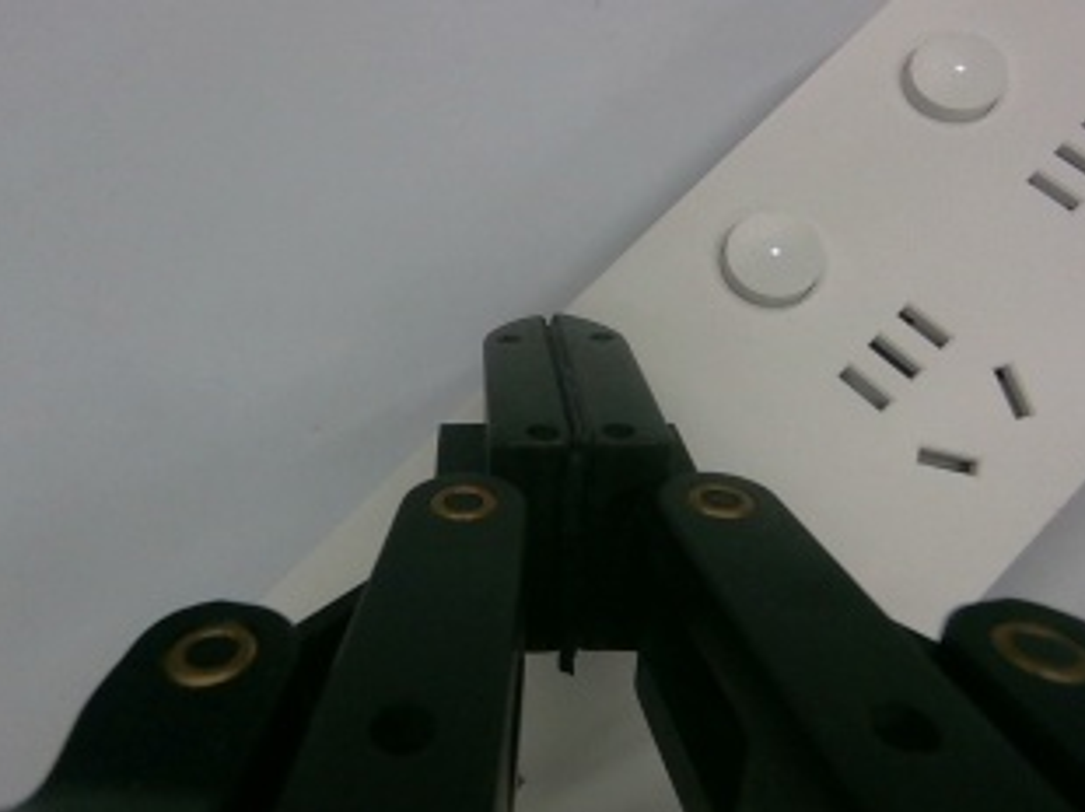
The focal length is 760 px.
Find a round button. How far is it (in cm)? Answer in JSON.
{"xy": [957, 64], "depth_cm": 11.4}
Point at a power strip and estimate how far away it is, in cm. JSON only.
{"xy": [925, 292], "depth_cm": 10.7}
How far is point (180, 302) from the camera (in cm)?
15.4
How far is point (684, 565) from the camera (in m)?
0.070
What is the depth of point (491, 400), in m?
0.088
